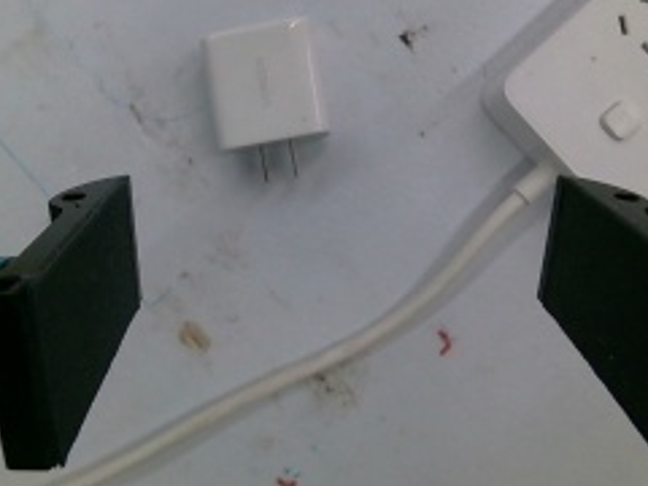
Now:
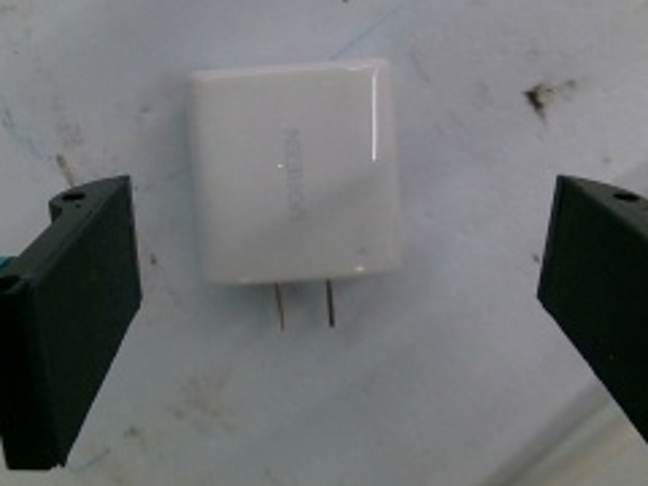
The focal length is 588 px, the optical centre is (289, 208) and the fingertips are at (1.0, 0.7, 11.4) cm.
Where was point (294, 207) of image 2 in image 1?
[264, 99]
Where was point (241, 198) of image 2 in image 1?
[235, 99]
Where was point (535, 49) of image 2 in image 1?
[401, 11]
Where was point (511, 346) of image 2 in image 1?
[416, 192]
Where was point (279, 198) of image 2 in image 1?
[256, 95]
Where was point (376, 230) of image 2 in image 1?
[311, 107]
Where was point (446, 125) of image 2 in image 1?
[355, 60]
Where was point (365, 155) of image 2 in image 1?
[302, 67]
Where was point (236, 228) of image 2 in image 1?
[234, 115]
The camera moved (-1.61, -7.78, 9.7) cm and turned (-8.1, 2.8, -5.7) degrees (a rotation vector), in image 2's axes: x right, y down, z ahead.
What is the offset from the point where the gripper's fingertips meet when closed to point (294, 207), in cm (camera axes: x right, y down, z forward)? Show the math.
In image 1: (264, 99)
Lens distortion: small
With the camera's turn undone = (264, 99) rotated by (8.1, -2.8, 5.7) degrees = (249, 6)
Shift in y = 6 - 207 = -201 px
Pixels from centre = 6 - 208 = -202 px
Depth = (focal length × move down - pixels from centre × move ahead) / shift = (588 × (-7.78) - (-202) × 9.7) / (-201) = (-4574.64 - (-1959.4)) / (-201) = -2615.24 / (-201) = 13.0 cm
Right of the camera = (x - centre x) × depth / focal length = (294 - 289) × 13.0 / 588 = 0.1 cm
Down from the camera = (y - centre y) × depth / focal length = (207 - 208) × 13.0 / 588 = 0.0 cm
From the fingertips = (right, down, depth) - fingertips = (0.1, 0.0, 13.0) - (1.0, 0.7, 11.4) = (-0.9, -0.7, 1.6) cm
Would closing now pinch that exact spot? no
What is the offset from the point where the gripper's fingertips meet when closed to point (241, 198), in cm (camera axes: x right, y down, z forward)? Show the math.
In image 1: (235, 99)
Lens distortion: small
With the camera's turn undone = (235, 99) rotated by (8.1, -2.8, 5.7) degrees = (219, 3)
Shift in y = 3 - 198 = -195 px
Pixels from centre = 3 - 208 = -205 px
Depth = (focal length × move down - pixels from centre × move ahead) / shift = (588 × (-7.78) - (-205) × 9.7) / (-195) = (-4574.64 - (-1988.5)) / (-195) = -2586.14 / (-195) = 13.3 cm
Right of the camera = (x - centre x) × depth / focal length = (241 - 289) × 13.3 / 588 = -1.1 cm
Down from the camera = (y - centre y) × depth / focal length = (198 - 208) × 13.3 / 588 = -0.2 cm
From the fingertips = (right, down, depth) - fingertips = (-1.1, -0.2, 13.3) - (1.0, 0.7, 11.4) = (-2.1, -0.9, 1.9) cm
Would closing now pinch that exact spot? no
